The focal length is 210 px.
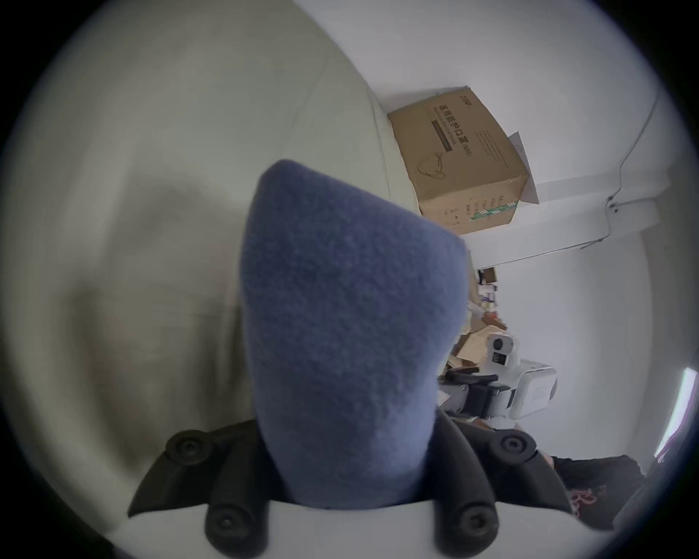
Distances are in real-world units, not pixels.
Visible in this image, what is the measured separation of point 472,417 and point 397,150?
31.79 inches

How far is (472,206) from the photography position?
2.552ft

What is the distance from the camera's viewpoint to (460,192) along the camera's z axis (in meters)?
0.678

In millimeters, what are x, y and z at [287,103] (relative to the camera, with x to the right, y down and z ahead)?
(-51, -145, 124)

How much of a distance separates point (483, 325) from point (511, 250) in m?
1.998

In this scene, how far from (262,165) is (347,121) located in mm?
218

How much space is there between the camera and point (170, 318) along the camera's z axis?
52 millimetres

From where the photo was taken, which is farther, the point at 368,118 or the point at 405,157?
the point at 405,157

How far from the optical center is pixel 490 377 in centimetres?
18.5

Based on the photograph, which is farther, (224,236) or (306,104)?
(306,104)

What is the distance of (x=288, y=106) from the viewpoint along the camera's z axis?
0.409ft

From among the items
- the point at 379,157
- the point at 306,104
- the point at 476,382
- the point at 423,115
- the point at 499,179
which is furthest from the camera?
the point at 423,115

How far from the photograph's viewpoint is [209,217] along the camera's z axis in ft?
0.232

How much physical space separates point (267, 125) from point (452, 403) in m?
0.310

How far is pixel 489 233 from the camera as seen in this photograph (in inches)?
98.83

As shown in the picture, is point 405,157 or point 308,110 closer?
point 308,110

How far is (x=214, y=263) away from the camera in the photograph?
0.072 metres

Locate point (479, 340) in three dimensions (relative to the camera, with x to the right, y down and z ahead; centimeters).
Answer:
(86.7, 39.9, 117.6)

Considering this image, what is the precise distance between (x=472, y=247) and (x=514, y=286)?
845 mm

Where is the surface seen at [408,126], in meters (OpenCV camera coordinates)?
(0.283, -0.743, 0.796)

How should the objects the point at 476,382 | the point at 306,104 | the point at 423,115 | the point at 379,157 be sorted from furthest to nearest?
the point at 423,115 > the point at 379,157 > the point at 476,382 > the point at 306,104

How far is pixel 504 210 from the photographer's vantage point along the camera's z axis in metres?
0.809

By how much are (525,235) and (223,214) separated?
3.501 meters
